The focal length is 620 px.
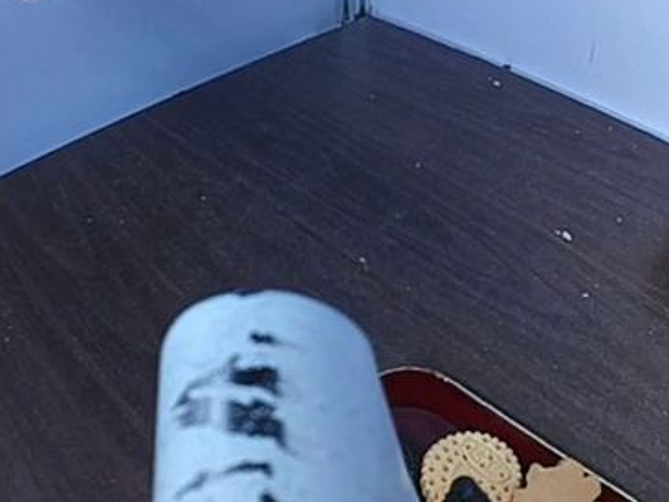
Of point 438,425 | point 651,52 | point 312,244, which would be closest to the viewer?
point 438,425

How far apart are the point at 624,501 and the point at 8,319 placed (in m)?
0.363

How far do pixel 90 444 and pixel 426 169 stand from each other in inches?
12.07

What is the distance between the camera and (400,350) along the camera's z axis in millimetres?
346

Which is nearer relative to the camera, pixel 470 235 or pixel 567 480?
pixel 567 480

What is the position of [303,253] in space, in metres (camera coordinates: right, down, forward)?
(-0.020, 0.002, 0.405)

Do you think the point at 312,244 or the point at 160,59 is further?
the point at 160,59

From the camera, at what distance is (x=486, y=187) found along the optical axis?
450 millimetres

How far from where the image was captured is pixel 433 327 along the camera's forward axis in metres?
0.357

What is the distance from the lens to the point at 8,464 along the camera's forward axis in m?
0.288

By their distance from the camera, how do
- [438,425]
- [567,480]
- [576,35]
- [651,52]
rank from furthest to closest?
1. [576,35]
2. [651,52]
3. [438,425]
4. [567,480]

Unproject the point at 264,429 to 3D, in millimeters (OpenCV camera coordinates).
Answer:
(-8, 21, 69)

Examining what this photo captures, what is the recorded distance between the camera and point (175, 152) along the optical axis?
49.1 cm

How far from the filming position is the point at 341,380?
0.258 ft

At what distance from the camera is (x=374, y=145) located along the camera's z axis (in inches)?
19.41

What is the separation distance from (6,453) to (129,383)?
8.1 centimetres

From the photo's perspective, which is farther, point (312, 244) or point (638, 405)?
point (312, 244)

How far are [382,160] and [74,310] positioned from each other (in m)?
0.253

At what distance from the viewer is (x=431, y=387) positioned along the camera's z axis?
30.9 centimetres

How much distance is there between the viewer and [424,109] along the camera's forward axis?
533mm

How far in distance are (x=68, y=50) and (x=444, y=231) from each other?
1.239 feet

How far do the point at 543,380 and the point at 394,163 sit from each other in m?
0.214

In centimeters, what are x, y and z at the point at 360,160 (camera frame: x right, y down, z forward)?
(2.0, -7.0, 47.8)
